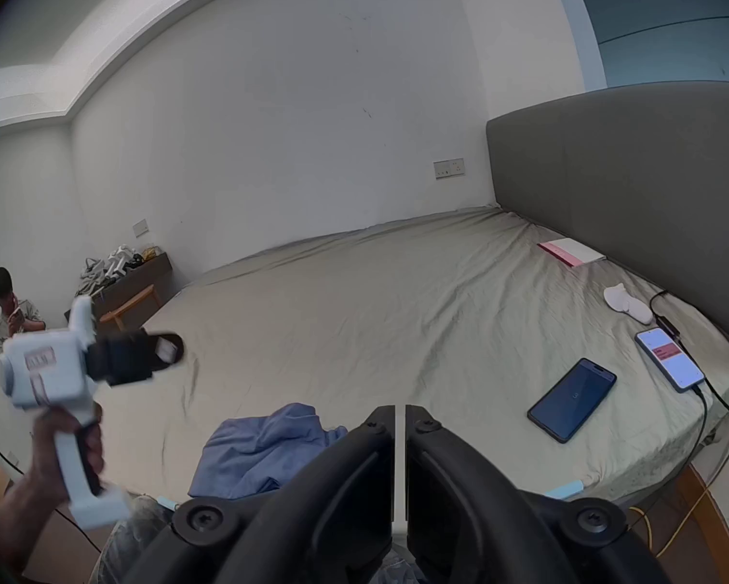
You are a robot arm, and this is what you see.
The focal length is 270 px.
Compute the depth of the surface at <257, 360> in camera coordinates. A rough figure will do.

~2 feet.

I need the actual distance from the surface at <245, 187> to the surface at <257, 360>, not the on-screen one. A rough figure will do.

~4 feet.

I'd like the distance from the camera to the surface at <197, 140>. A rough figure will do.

~4 feet.

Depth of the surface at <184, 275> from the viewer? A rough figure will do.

~6 feet.

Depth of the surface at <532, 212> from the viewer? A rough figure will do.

~3 feet.

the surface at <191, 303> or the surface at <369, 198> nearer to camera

The surface at <191, 303>.

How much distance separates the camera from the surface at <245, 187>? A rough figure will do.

~5 feet.

